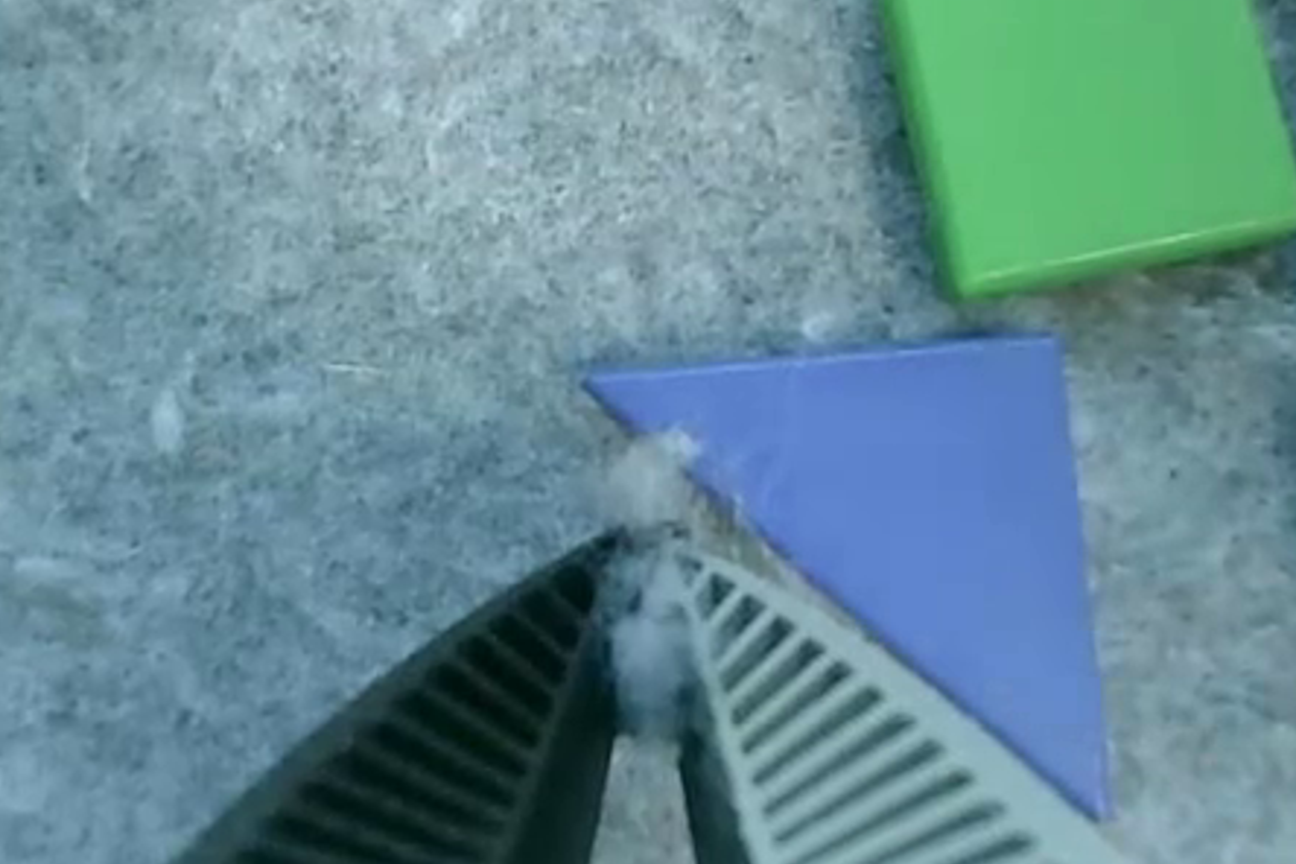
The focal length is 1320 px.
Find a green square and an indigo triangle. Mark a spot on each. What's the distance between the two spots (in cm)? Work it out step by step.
Green square: pixel (1096, 124), depth ~ 12.9 cm
Indigo triangle: pixel (909, 474), depth ~ 12.7 cm
Difference in the image plane ~ 3.9 cm
Depth difference = 12.9 - 12.7 = 0.2 cm
Straight-line distance = sqrt(difference in the image plane**2 + depth difference**2) = sqrt(3.9**2 + 0.2**2) = 3.9 cm
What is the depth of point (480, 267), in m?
0.14
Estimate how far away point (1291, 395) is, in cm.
13.3
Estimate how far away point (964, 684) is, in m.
0.12
